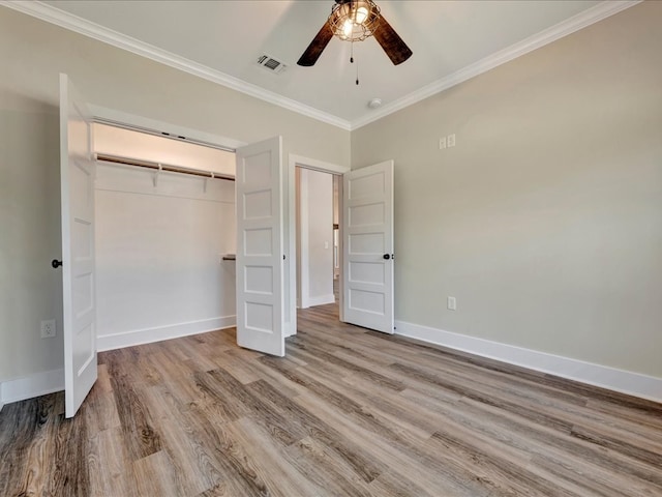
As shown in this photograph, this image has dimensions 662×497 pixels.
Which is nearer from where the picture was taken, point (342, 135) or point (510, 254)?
point (510, 254)

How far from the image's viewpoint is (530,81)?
246 cm

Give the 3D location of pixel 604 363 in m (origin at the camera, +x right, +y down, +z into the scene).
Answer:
(2.04, 0.86, 2.14)

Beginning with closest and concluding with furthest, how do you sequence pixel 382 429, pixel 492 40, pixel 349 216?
pixel 382 429 < pixel 492 40 < pixel 349 216

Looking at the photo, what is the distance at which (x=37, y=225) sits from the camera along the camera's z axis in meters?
2.10

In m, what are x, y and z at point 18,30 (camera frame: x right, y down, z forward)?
(-2.22, -1.54, 2.04)

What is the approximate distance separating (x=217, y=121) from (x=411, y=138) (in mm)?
2139

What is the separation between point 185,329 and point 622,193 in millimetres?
4283

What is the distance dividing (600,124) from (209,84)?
339cm

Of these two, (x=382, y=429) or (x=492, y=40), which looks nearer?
(x=382, y=429)

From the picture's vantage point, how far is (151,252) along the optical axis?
3254 millimetres

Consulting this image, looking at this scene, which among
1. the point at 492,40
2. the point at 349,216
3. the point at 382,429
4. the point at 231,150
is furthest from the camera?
the point at 349,216

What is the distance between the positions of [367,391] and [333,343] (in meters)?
1.10

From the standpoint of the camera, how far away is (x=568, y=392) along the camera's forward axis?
2062 millimetres

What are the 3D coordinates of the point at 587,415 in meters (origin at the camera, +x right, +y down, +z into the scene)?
(1.60, 1.04, 1.79)

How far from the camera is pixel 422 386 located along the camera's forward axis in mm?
2164

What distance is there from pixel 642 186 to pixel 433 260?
1.66 m

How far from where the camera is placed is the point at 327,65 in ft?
8.93

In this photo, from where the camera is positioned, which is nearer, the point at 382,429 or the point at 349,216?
the point at 382,429

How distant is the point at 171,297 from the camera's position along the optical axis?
336 cm

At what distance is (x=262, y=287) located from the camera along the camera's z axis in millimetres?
2879

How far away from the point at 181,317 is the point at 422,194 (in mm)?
3174

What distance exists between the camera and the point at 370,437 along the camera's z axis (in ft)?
5.24
